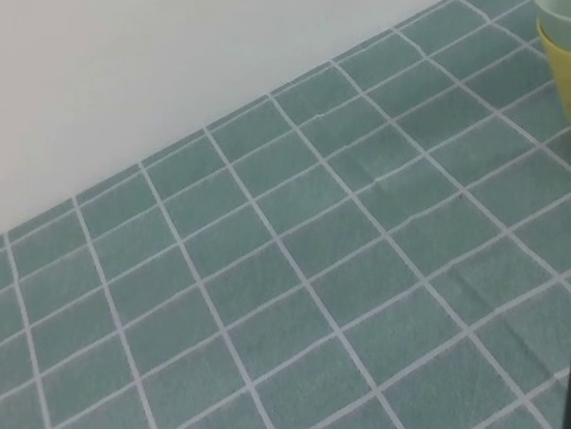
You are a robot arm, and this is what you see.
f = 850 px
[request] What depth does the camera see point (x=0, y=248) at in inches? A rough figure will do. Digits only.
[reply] 23
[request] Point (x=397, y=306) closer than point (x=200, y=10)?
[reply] yes
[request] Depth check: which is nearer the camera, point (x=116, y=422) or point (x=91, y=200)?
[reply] point (x=116, y=422)
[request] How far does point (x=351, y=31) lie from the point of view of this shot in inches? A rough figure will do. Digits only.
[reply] 24
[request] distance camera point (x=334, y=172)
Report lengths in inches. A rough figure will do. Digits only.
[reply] 20
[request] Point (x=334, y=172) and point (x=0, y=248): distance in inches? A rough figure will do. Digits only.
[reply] 9
